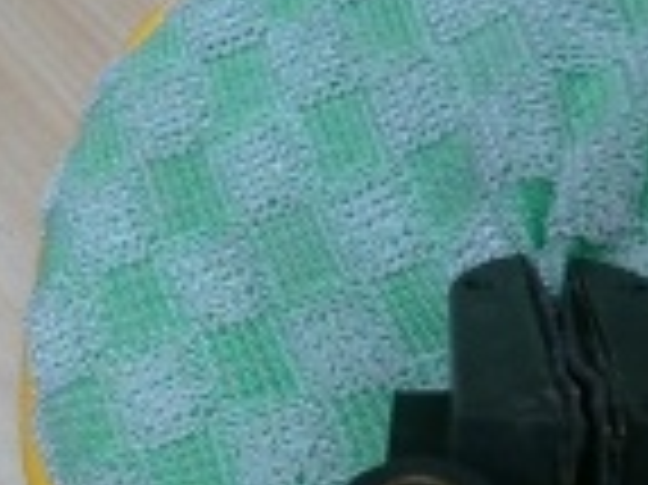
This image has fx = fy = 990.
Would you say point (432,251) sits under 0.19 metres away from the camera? yes
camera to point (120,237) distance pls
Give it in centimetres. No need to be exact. 10 centimetres
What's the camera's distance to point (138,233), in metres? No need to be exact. 0.10 metres
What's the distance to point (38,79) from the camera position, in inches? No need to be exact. 8 inches
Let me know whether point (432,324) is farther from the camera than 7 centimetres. yes
